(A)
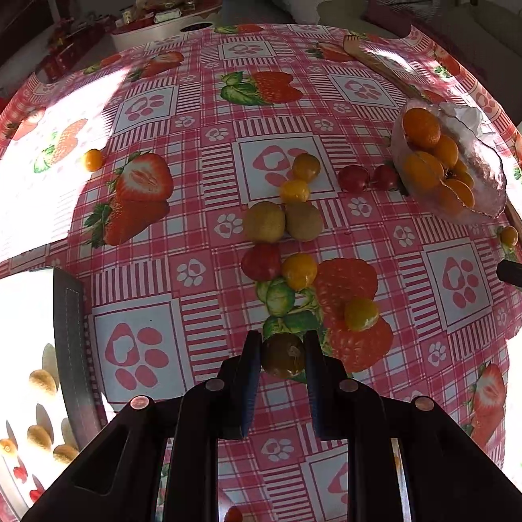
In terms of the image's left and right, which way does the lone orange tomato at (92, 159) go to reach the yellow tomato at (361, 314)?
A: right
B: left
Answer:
A
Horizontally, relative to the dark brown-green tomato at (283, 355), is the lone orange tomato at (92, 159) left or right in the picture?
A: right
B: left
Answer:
B
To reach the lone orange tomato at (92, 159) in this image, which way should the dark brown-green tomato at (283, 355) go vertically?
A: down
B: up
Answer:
B
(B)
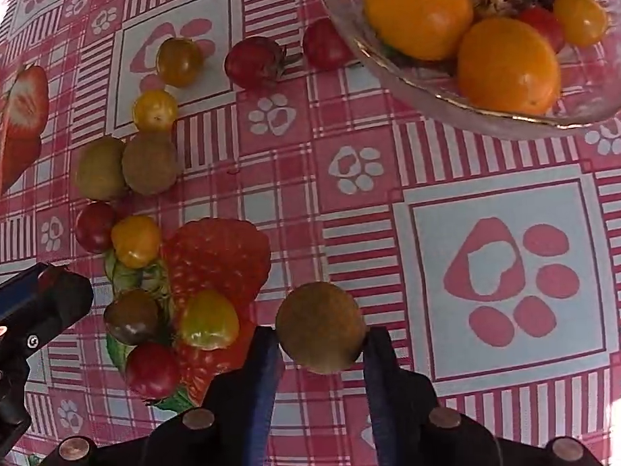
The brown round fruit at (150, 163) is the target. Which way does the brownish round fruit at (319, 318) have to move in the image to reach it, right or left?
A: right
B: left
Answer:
B
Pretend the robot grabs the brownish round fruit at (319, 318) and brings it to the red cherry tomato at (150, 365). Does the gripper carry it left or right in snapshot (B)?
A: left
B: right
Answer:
A
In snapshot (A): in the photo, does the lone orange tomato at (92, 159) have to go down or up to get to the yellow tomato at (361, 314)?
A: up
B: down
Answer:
B
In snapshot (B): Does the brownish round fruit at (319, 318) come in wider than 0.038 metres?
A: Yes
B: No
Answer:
B
